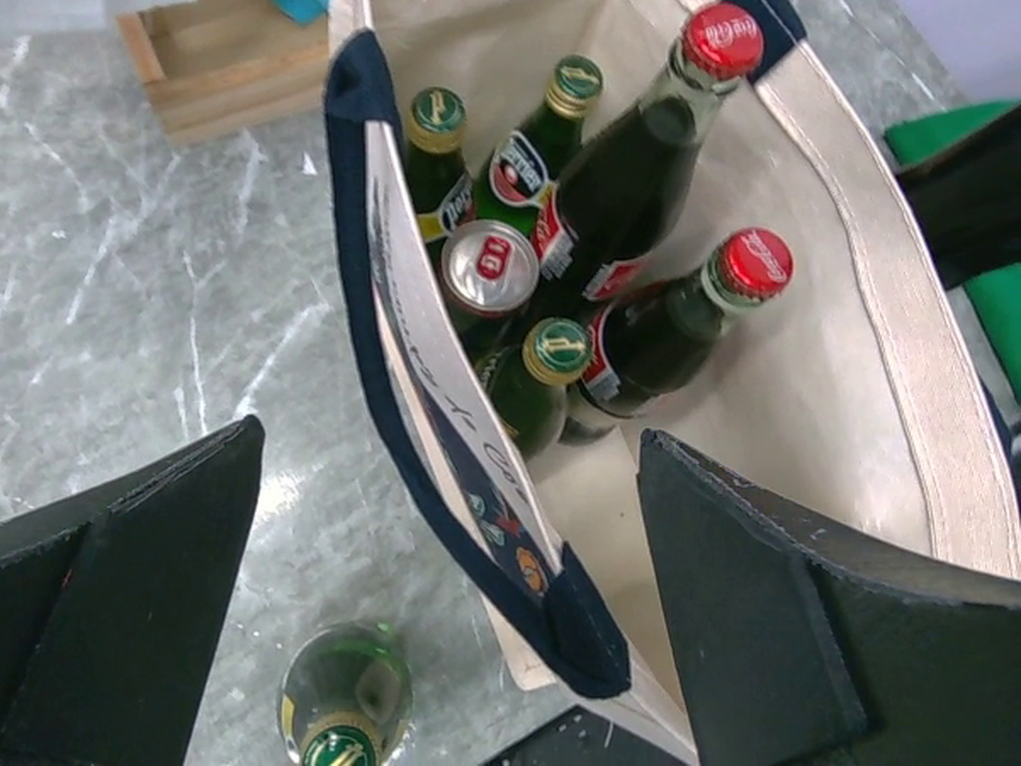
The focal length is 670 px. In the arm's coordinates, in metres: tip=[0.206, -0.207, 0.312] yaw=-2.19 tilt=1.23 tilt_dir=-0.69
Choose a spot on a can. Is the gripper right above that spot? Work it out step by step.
Can: at (490, 272)
Spot straight below the gripper: (380, 541)
Offset right in the image ≈ 0.042 m
Offset up in the image ≈ 0.127 m
Image right, in the arm's axes = (cos(yaw), sin(yaw)) = (cos(-2.19), sin(-2.19)) = (-0.580, -0.814)
Image up, in the arm's axes = (-sin(yaw), cos(yaw)) = (0.814, -0.580)
Move = offset right × image right + offset up × image up = 0.042 × (-0.580, -0.814) + 0.127 × (0.814, -0.580) = (0.079, -0.108) m
Goal = tip + move = (0.206, -0.207) + (0.079, -0.108) = (0.285, -0.315) m
Length of the move = √(0.079² + (-0.108)²) = 0.134 m
Lined up (within 0.02 m)? 0.134 ≥ 0.02, so no
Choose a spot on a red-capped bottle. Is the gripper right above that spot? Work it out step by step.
Red-capped bottle: at (653, 337)
Spot straight below the gripper: (380, 541)
Offset right in the image ≈ 0.109 m
Offset up in the image ≈ 0.079 m
Image right, in the arm's axes = (cos(yaw), sin(yaw)) = (cos(-2.19), sin(-2.19)) = (-0.580, -0.814)
Image up, in the arm's axes = (-sin(yaw), cos(yaw)) = (0.814, -0.580)
Move = offset right × image right + offset up × image up = 0.109 × (-0.580, -0.814) + 0.079 × (0.814, -0.580) = (0.001, -0.135) m
Goal = tip + move = (0.206, -0.207) + (0.001, -0.135) = (0.207, -0.342) m
Length of the move = √(0.001² + (-0.135)²) = 0.135 m
Lined up (within 0.02 m)? 0.135 ≥ 0.02, so no
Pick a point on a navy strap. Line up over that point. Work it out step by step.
Navy strap: at (563, 620)
Spot straight below the gripper: (380, 541)
Offset right in the image ≈ 0.043 m
Offset up in the image ≈ -0.039 m
Image right, in the arm's axes = (cos(yaw), sin(yaw)) = (cos(-2.19), sin(-2.19)) = (-0.580, -0.814)
Image up, in the arm's axes = (-sin(yaw), cos(yaw)) = (0.814, -0.580)
Move = offset right × image right + offset up × image up = 0.043 × (-0.580, -0.814) + (-0.039) × (0.814, -0.580) = (-0.057, -0.012) m
Goal = tip + move = (0.206, -0.207) + (-0.057, -0.012) = (0.149, -0.219) m
Length of the move = √((-0.057)² + (-0.012)²) = 0.058 m
Lined up to begin with (within 0.02 m)? 0.058 ≥ 0.02, so no
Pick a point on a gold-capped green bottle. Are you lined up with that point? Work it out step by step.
Gold-capped green bottle: at (520, 172)
Spot straight below the gripper: (380, 541)
Offset right in the image ≈ 0.062 m
Offset up in the image ≈ 0.196 m
Image right, in the arm's axes = (cos(yaw), sin(yaw)) = (cos(-2.19), sin(-2.19)) = (-0.580, -0.814)
Image up, in the arm's axes = (-sin(yaw), cos(yaw)) = (0.814, -0.580)
Move = offset right × image right + offset up × image up = 0.062 × (-0.580, -0.814) + 0.196 × (0.814, -0.580) = (0.124, -0.164) m
Goal = tip + move = (0.206, -0.207) + (0.124, -0.164) = (0.330, -0.371) m
Length of the move = √(0.124² + (-0.164)²) = 0.206 m
Lined up (within 0.02 m)? 0.206 ≥ 0.02, so no
